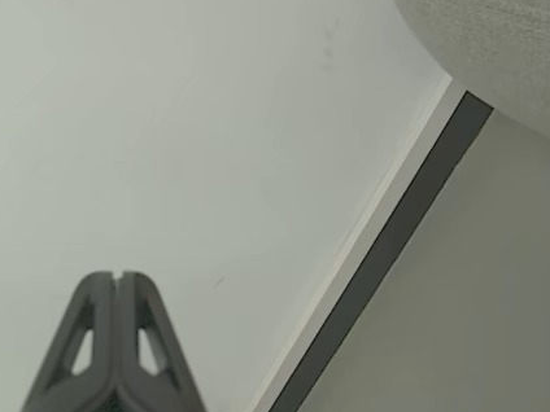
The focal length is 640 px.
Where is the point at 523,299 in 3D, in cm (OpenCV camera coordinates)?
(22.8, 9.0, 66.0)

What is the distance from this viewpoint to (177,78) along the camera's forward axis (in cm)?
63.6

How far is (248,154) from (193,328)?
233 mm

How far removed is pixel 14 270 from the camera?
26.43 inches

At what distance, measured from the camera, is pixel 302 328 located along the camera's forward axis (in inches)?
32.33

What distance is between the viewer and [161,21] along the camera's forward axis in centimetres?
60.7

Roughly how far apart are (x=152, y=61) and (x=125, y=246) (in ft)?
0.686

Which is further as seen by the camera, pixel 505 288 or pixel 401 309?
pixel 401 309

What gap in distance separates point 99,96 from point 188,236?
192 millimetres

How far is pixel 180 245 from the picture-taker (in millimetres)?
723

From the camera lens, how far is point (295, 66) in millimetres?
671

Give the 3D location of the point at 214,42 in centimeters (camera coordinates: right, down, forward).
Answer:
(-6.1, -16.0, 63.2)

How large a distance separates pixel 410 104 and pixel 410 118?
17 millimetres

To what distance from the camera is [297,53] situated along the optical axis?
666 mm

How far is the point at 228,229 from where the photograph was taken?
0.732 metres

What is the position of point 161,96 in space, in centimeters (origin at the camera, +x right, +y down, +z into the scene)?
(-11.5, -11.1, 63.9)

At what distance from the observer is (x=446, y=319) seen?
2.395ft

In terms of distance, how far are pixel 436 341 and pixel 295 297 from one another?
0.167 m
